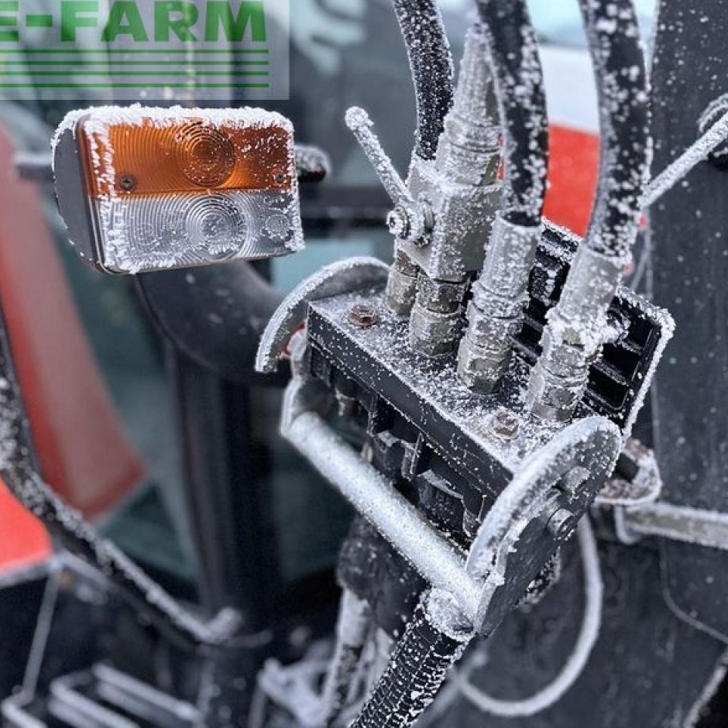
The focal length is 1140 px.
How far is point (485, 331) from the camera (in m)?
0.72
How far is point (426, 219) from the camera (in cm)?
73.1
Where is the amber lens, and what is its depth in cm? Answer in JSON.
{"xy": [187, 158], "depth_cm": 73.2}
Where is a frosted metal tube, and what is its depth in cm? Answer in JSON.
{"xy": [383, 509], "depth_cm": 78.7}
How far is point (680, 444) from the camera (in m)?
0.97
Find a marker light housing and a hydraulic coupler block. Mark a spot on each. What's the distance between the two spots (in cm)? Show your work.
Marker light housing: at (177, 187), depth ≈ 73.3 cm
Hydraulic coupler block: at (457, 434), depth ≈ 72.0 cm
Gap across the image ≈ 23.9 cm
Depth gap = 73.3 - 72.0 = 1.3 cm
Straight-line distance = √(gap across the image² + depth gap²) = √(23.9² + 1.3²) = 23.9 cm
